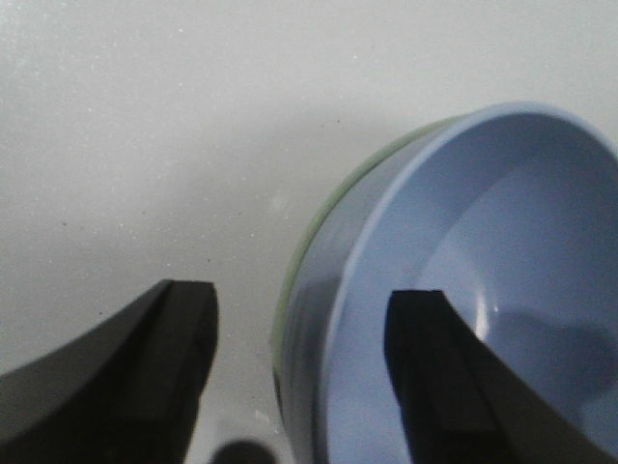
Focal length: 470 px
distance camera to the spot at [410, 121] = 19.4 centimetres
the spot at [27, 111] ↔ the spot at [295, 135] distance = 9.7 centimetres
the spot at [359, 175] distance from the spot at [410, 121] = 3.2 centimetres
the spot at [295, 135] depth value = 18.6 centimetres
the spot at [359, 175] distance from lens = 18.7 centimetres
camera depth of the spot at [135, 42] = 17.5 centimetres
